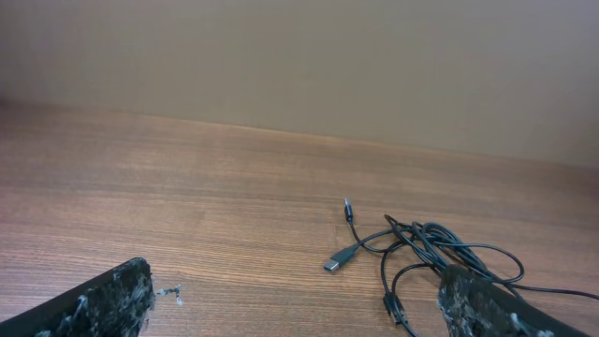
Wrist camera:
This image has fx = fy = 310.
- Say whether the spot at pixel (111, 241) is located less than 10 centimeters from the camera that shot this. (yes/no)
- no
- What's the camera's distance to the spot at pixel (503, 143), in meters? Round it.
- approximately 0.64 meters
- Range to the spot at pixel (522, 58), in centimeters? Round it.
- approximately 55 centimeters
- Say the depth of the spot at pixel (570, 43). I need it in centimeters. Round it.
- approximately 54 centimeters
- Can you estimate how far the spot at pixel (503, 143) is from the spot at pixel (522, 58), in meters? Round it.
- approximately 0.18 meters
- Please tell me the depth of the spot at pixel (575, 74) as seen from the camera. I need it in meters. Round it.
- approximately 0.57 meters
